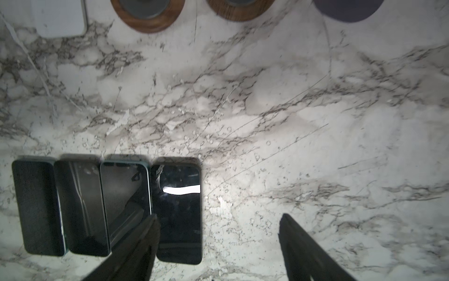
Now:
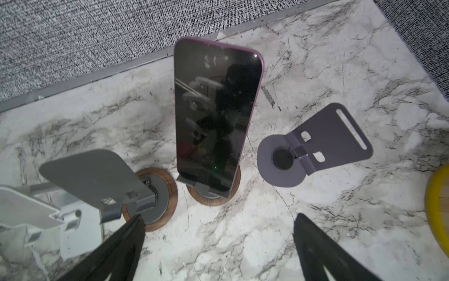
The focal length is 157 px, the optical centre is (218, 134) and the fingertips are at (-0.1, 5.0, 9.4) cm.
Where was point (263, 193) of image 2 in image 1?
[304, 22]
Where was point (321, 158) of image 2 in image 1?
out of view
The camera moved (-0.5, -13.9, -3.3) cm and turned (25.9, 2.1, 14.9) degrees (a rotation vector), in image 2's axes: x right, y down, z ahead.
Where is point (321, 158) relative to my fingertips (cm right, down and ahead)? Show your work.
In image 1: out of view, so can't triangulate
Depth by eye: about 20.5 cm
Right of the camera: about 13.6 cm
Down from the camera: about 2.9 cm
From the fingertips = (right, down, depth) - fingertips = (13.6, 2.9, 20.5) - (-0.1, 5.0, 9.4) = (13.7, -2.1, 11.1) cm
If I closed now, would that point be between the fingertips? no
